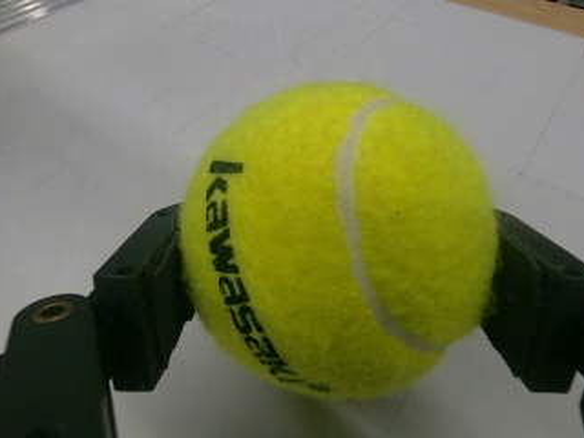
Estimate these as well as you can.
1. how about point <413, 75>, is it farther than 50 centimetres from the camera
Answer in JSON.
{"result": false}
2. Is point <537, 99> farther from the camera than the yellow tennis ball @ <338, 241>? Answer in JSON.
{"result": true}
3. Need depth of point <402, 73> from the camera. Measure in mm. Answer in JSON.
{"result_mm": 229}
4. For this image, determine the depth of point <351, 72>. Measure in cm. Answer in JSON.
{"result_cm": 23.0}
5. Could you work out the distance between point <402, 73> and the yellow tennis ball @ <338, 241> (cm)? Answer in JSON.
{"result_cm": 20.6}
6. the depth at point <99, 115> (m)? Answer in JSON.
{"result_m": 0.207}
